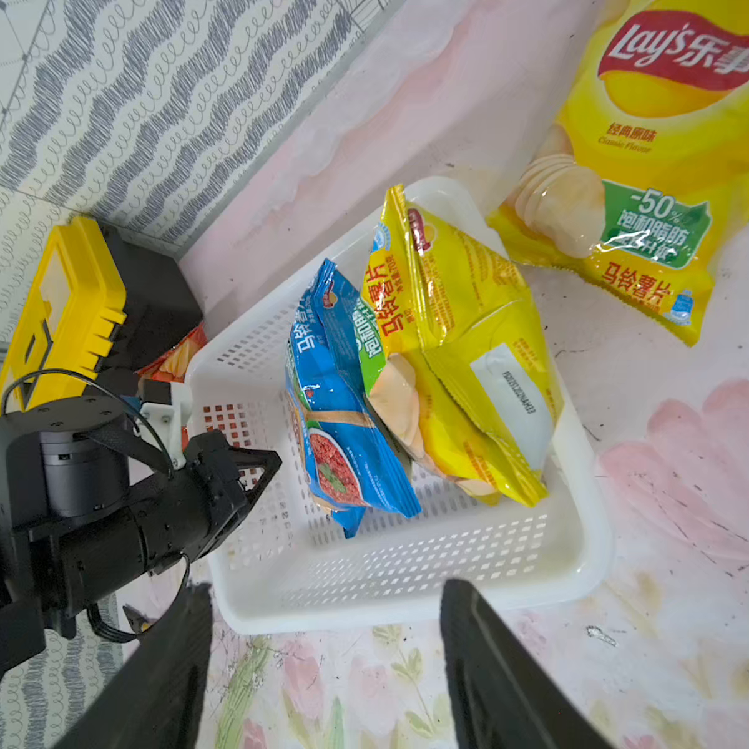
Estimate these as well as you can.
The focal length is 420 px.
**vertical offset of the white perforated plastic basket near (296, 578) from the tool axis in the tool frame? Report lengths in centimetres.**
Move 28.4 cm down.

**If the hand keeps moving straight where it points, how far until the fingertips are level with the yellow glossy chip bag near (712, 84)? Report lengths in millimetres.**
About 213 mm along the axis.

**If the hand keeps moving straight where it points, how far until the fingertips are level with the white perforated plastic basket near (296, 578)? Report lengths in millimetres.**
About 230 mm along the axis.

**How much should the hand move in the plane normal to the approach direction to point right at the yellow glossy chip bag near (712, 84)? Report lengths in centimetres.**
Shift 21.5 cm to the right and 11.5 cm up.

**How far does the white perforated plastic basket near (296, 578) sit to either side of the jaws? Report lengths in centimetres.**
2.8 cm to the left, more or less.

